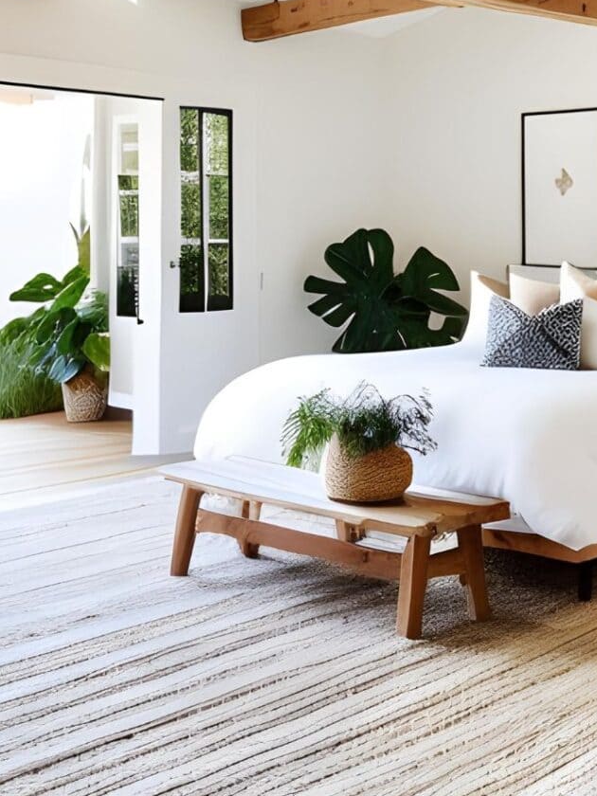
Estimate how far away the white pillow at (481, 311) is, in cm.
602.3
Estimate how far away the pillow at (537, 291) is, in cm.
566.8
